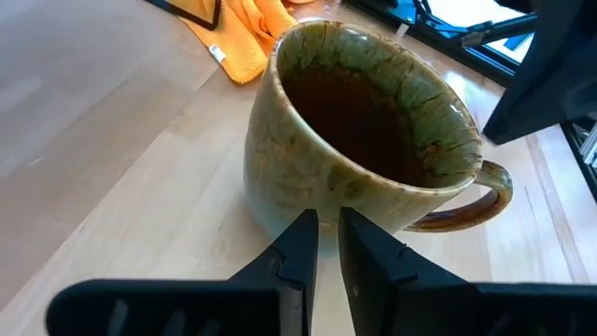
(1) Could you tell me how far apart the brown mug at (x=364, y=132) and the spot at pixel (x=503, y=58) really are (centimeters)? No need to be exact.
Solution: 46 cm
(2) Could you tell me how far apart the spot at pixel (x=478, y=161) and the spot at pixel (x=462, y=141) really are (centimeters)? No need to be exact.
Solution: 2 cm
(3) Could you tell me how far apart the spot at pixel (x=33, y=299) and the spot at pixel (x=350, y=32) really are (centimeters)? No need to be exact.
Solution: 20 cm
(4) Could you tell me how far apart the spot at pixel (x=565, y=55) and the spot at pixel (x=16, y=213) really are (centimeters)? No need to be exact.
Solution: 29 cm
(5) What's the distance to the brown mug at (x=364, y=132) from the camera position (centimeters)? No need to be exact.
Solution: 19 cm
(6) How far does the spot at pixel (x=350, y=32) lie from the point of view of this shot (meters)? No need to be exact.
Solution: 0.16 m
